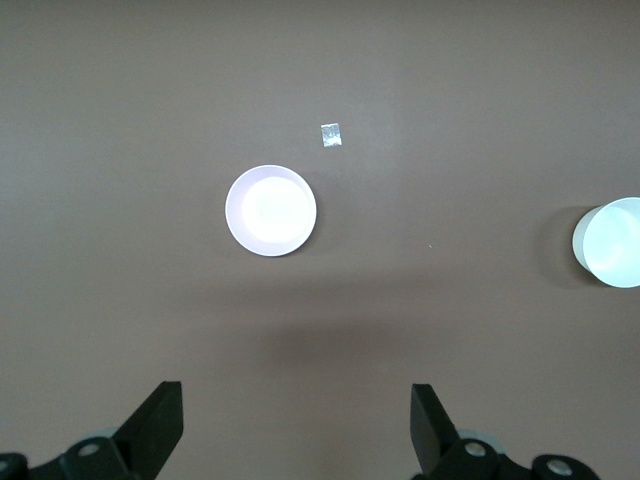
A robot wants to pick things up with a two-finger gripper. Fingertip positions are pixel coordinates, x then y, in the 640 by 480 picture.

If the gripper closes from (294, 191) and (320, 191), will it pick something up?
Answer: Yes

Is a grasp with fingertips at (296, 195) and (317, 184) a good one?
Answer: Yes

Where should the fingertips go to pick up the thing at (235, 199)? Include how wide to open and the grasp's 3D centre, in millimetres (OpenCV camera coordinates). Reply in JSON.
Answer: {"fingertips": [[281, 236], [289, 259]], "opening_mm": 35, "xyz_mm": [-54, 5, 553]}

